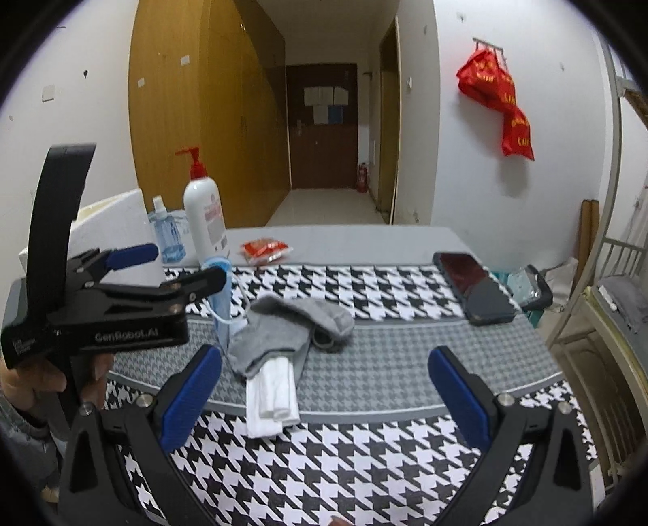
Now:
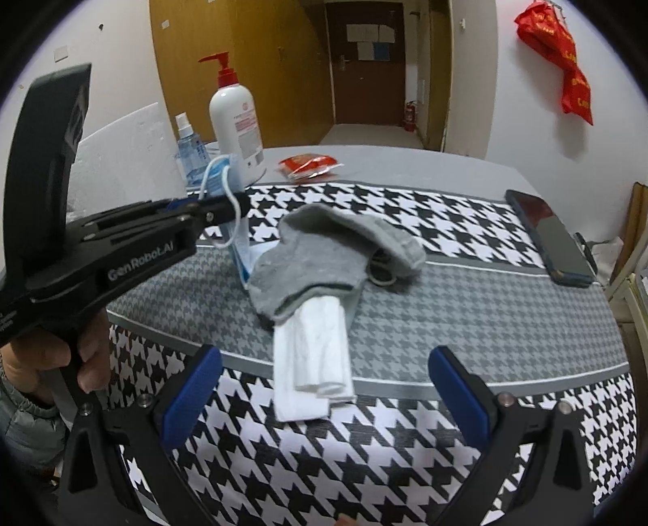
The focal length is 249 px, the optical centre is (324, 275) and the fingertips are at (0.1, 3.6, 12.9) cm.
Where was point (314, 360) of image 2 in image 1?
[270, 396]
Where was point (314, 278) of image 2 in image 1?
[270, 345]
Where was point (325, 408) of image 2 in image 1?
[280, 428]
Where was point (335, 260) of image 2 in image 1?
[285, 332]
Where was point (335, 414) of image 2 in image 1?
[294, 437]
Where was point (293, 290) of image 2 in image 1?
[257, 355]
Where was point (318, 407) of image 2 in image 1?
[275, 427]
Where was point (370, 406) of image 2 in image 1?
[318, 430]
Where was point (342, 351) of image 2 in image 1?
[289, 390]
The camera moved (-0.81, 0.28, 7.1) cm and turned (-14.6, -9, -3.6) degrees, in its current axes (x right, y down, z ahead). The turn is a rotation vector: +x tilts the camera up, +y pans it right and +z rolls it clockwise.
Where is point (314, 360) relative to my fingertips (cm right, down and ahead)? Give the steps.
In image 1: (270, 396)
Lens distortion: too large to triangulate
Estimated depth ≈ 12.0 cm
Right of the camera ≈ -0.5 cm
Down from the camera ≈ 4.3 cm
From the fingertips = (right, down, depth) - fingertips = (-0.5, 4.3, 12.0) - (0.1, 3.6, 12.9) = (-0.6, 0.7, -0.9) cm
Would closing now pinch that exact spot? yes
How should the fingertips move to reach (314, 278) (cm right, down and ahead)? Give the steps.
In image 1: (270, 345)
Lens distortion: small
Corrected for the turn = (270, 345) rotated by (14.6, 9, 3.6) degrees = (309, 277)
Shift in x = 309 - 314 = -5 px, too small to triangulate
Estimated depth ≈ 15.1 cm
Right of the camera = (x - centre x) * depth / focal length = (314 - 324) * 15.1 / 249 = -0.6 cm
Down from the camera = (y - centre y) * depth / focal length = (278 - 275) * 15.1 / 249 = 0.2 cm
From the fingertips = (right, down, depth) - fingertips = (-0.6, 0.2, 15.1) - (0.1, 3.6, 12.9) = (-0.7, -3.4, 2.2) cm
Would closing now pinch that exact spot? no
